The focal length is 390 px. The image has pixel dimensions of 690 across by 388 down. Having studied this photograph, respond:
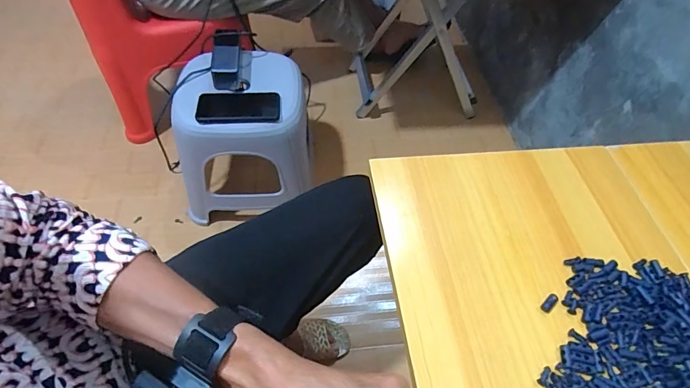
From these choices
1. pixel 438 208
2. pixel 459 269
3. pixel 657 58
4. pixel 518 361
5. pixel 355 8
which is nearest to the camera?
pixel 518 361

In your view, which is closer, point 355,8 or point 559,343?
point 559,343

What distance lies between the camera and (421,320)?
34.2 centimetres

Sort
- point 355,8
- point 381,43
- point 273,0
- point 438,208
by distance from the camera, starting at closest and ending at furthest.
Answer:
point 438,208
point 273,0
point 355,8
point 381,43

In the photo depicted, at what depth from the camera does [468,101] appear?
3.970 feet

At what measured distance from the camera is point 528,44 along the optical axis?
3.829 ft

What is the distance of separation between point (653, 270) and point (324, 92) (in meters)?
1.03

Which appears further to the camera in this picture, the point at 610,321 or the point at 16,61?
the point at 16,61

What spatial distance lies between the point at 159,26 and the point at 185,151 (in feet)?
1.20

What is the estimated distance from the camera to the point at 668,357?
1.094ft

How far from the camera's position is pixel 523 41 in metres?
1.18

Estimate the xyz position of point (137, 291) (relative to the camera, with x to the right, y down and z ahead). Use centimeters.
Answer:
(-15.2, 7.1, 28.6)

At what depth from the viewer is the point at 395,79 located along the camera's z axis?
110.1 centimetres

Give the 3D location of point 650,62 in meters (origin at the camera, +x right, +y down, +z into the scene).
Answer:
(0.585, -0.251, 0.751)

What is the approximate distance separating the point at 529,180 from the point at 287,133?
0.46 meters

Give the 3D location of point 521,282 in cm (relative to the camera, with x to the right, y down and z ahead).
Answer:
(16.8, 8.4, 37.2)

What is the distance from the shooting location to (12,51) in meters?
1.36

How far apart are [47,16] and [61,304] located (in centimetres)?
167.9

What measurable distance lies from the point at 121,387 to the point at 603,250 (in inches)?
18.37

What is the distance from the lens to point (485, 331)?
34.3cm

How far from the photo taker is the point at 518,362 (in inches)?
12.97

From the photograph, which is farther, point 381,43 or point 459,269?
point 381,43

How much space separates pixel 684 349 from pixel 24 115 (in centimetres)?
158.6
